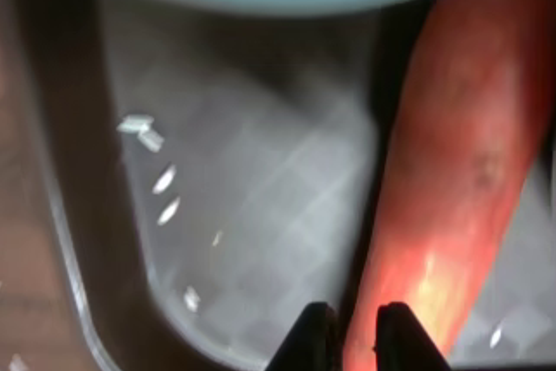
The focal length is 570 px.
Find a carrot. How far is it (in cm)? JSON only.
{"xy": [482, 85], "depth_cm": 10.9}
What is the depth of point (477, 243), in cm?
12.0
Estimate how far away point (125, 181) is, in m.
0.135
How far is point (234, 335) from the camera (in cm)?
15.4
